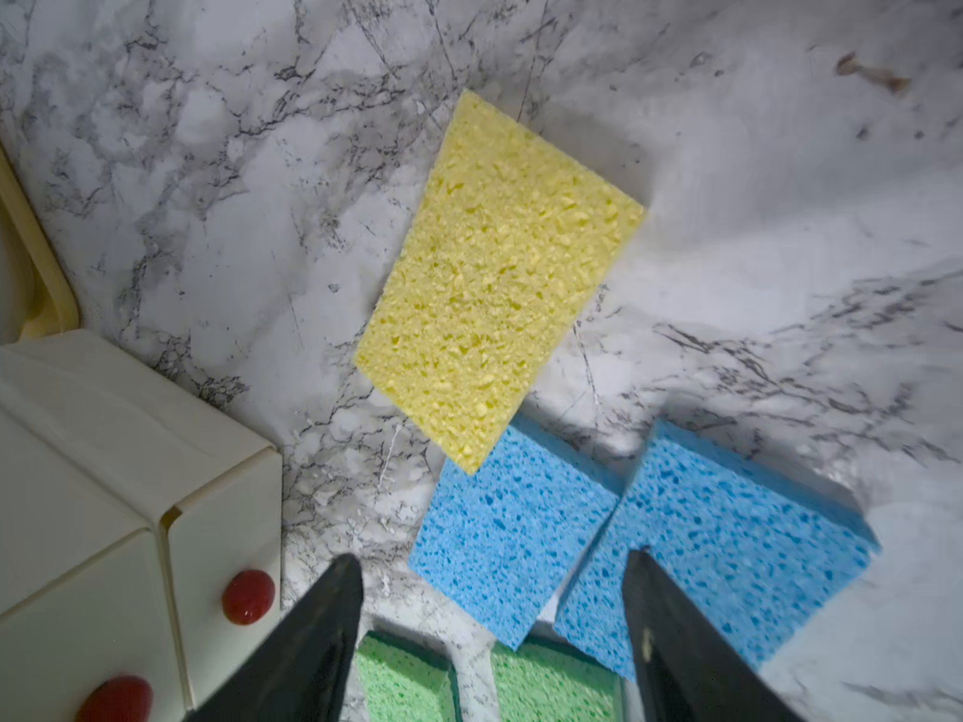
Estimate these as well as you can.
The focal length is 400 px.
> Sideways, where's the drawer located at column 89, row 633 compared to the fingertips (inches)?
left by 7.6 inches
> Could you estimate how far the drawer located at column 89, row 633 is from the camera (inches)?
7.6 inches
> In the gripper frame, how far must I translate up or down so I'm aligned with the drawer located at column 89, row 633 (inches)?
down by 4.4 inches
